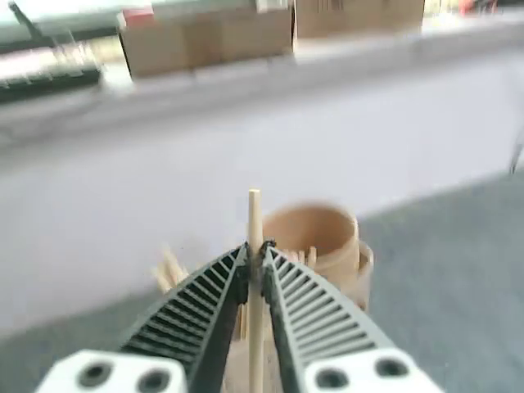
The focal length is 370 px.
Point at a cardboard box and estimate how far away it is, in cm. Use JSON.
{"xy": [188, 41], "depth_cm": 37.7}
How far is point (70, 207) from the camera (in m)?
0.43
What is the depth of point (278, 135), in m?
0.48
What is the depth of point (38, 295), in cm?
45.9
